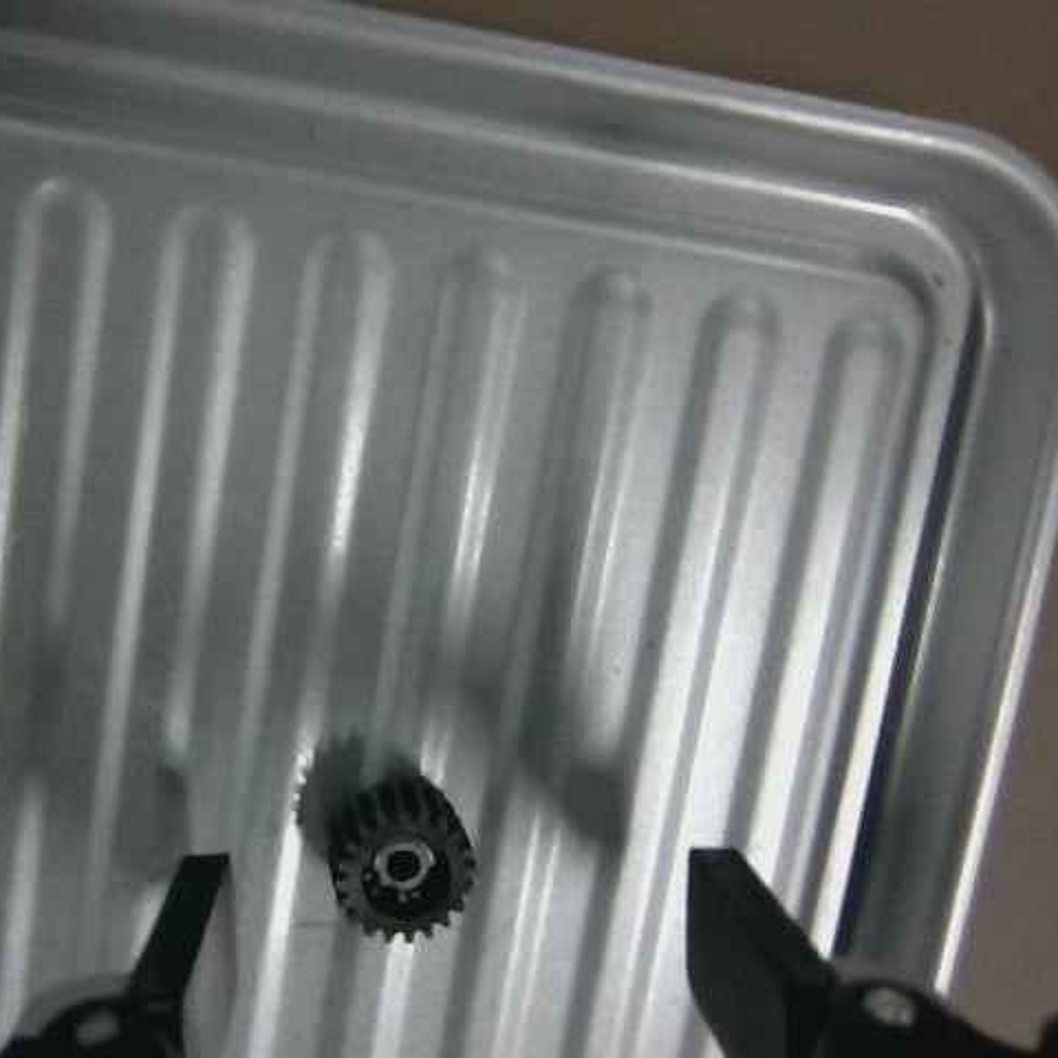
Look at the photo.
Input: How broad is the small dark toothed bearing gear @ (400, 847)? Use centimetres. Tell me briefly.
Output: 2.1 centimeters or so.
